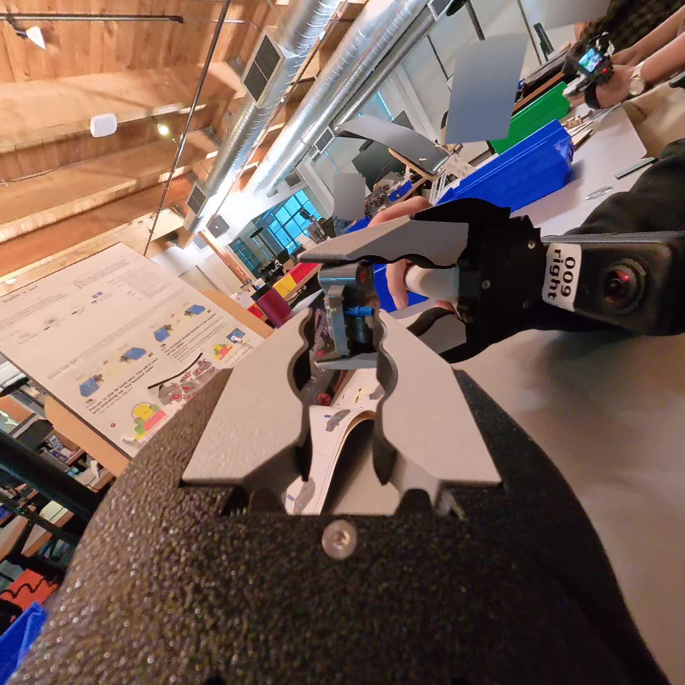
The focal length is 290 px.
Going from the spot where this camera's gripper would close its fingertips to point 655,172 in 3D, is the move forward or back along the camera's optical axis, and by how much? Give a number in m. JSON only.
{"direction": "forward", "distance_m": 0.100}

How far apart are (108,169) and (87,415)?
5.032 meters

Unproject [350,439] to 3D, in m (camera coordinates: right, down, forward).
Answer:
(0.010, 0.128, 0.380)

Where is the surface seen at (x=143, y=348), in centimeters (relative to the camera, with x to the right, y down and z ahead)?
(-35.0, 1.1, 50.6)

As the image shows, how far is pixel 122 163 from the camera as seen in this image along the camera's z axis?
3.986m

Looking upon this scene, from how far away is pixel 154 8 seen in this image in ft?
8.860

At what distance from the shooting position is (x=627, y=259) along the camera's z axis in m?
0.135

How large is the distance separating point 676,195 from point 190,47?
4961 millimetres

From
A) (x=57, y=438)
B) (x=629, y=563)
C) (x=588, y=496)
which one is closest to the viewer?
(x=629, y=563)

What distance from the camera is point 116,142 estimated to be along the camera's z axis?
3.780 m

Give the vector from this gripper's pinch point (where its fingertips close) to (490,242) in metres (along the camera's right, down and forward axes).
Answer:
(0.091, -0.047, 0.024)

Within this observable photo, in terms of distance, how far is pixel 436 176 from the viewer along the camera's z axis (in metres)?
1.131

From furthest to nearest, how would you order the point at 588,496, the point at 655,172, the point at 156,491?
the point at 655,172, the point at 588,496, the point at 156,491

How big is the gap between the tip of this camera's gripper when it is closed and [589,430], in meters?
0.205

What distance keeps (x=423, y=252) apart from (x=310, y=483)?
0.282 m

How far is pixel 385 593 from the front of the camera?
0.044 meters

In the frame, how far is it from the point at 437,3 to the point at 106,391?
7591mm

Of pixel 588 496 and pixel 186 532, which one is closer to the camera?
pixel 186 532

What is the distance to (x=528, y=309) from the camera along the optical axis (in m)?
0.201

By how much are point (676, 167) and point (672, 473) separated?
24.7 centimetres

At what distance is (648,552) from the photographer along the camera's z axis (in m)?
0.149

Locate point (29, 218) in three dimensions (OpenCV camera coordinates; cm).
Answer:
(-366.5, -144.7, 336.4)

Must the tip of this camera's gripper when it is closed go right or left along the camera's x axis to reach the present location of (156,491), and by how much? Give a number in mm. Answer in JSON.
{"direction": "left", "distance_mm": 39}

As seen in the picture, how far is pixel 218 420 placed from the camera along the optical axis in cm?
7.7

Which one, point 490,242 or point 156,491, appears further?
point 490,242

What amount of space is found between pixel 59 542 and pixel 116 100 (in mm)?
3954

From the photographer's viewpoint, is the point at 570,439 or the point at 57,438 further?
the point at 57,438
